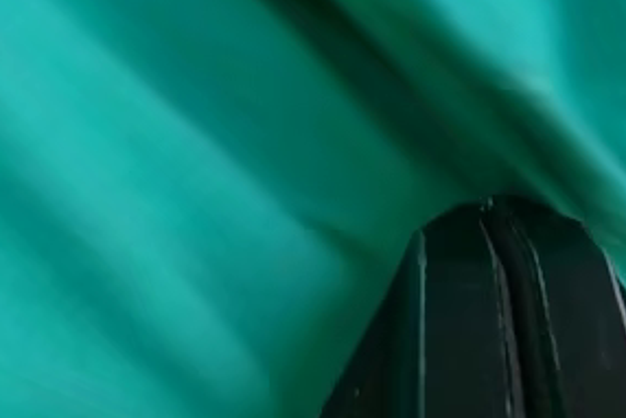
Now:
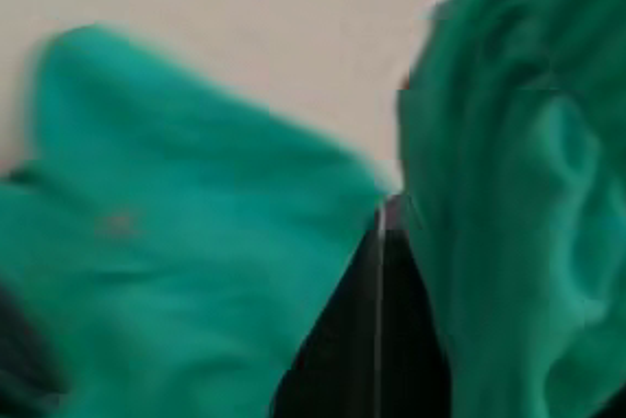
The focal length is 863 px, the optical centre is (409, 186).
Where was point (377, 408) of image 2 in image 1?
on the gripper
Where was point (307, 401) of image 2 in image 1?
on the gripper
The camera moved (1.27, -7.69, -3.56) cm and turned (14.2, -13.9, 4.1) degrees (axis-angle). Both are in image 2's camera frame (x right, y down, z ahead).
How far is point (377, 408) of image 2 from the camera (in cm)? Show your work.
In image 1: it moves with the camera, so can't triangulate
Estimated depth ≈ 6.1 cm
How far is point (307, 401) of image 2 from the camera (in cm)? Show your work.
In image 1: it moves with the camera, so can't triangulate
Estimated depth ≈ 6.4 cm
